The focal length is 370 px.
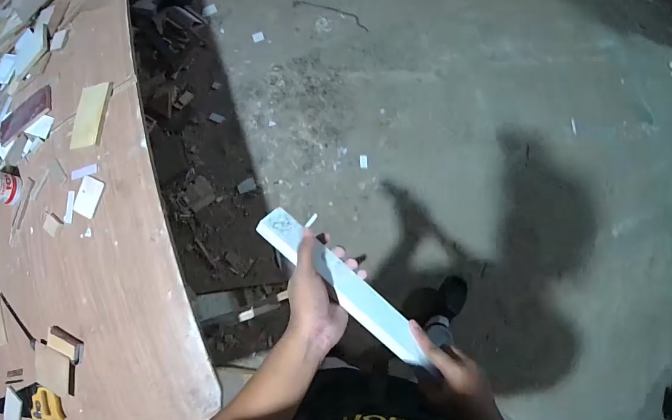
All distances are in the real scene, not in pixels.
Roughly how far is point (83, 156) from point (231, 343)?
37.10 inches

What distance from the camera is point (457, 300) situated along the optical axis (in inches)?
53.71

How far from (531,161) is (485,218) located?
37.9cm

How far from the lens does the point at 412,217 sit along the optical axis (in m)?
1.474

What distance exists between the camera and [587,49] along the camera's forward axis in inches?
60.41

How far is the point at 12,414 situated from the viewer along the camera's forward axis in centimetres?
61.4

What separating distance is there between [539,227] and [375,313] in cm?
130.0

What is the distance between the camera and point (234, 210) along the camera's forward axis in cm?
147.5

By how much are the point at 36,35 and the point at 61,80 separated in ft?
0.855

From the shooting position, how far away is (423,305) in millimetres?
1373

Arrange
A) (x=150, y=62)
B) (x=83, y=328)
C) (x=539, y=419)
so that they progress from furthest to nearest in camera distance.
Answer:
(x=150, y=62)
(x=539, y=419)
(x=83, y=328)

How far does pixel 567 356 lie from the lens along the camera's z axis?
1345 mm

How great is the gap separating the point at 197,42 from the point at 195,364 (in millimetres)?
1542

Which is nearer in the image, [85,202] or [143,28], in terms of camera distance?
[85,202]

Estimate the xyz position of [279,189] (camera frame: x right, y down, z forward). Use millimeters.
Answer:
(-224, -83, 1487)

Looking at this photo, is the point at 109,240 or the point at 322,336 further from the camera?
the point at 109,240

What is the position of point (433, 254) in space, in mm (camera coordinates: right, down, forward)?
(380, 167, 1412)

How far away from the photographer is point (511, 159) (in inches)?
58.50

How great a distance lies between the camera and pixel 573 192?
1487 mm

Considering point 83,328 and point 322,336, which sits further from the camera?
point 83,328

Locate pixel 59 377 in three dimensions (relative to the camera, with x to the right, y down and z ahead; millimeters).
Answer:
(-660, 372, 639)

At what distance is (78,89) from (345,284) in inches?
34.54

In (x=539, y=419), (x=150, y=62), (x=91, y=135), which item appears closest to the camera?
(x=91, y=135)
